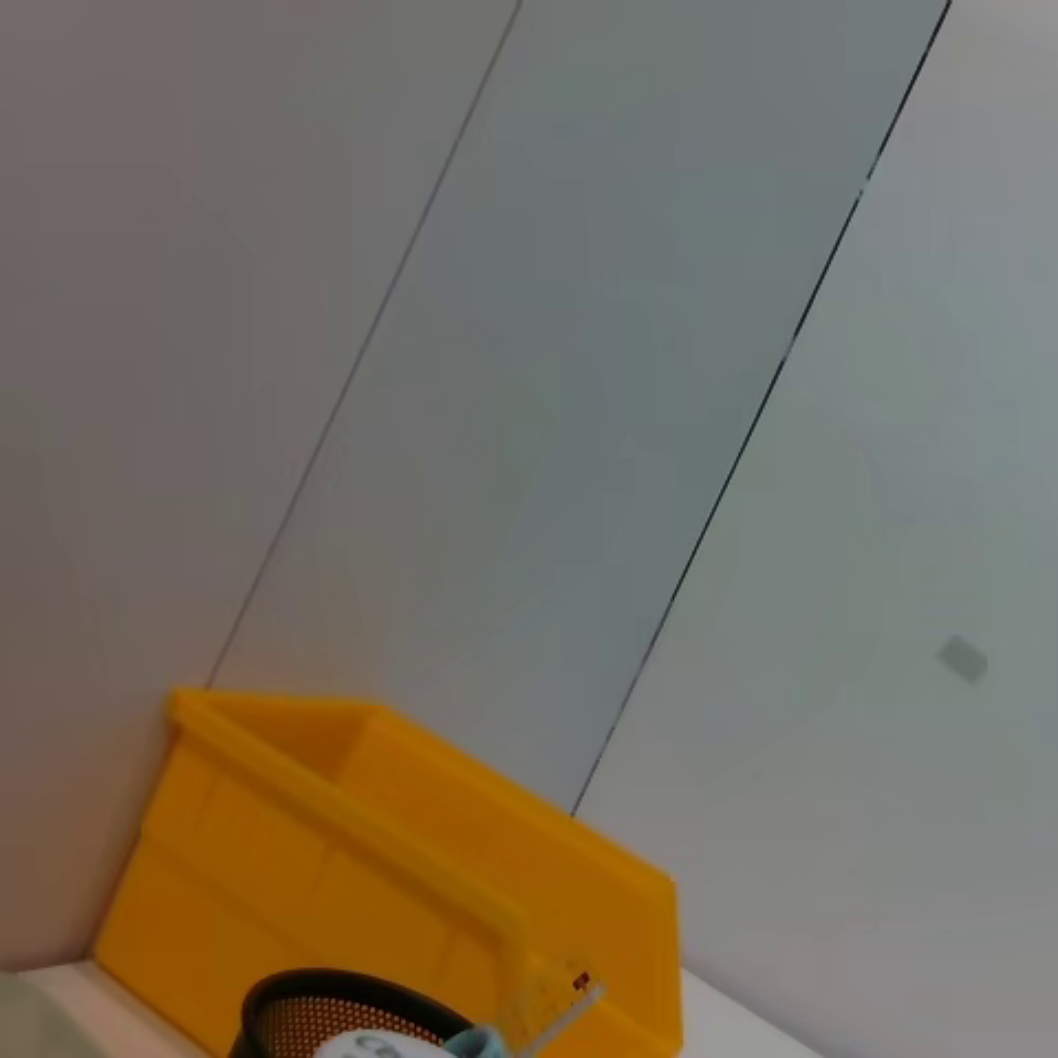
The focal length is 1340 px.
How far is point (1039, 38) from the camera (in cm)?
90.5
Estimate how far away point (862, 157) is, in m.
0.914
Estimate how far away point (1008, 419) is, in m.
0.878
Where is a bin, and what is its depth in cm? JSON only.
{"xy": [378, 884], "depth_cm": 50.0}
